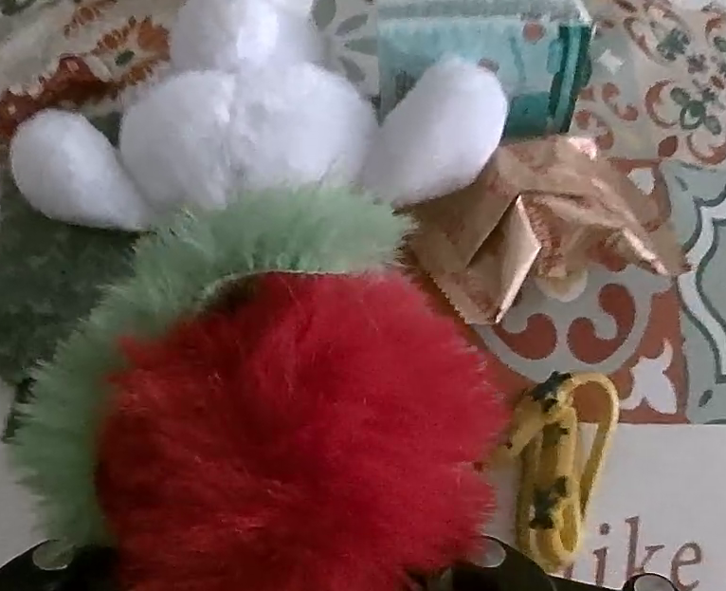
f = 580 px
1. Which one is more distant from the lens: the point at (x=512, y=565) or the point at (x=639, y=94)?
The point at (x=639, y=94).
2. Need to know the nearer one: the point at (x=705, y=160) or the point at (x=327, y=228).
The point at (x=327, y=228).
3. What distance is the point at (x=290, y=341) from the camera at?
7.2 cm.
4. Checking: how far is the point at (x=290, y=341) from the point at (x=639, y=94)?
21.5 cm.
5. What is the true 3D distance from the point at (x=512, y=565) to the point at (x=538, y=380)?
11.0 cm.
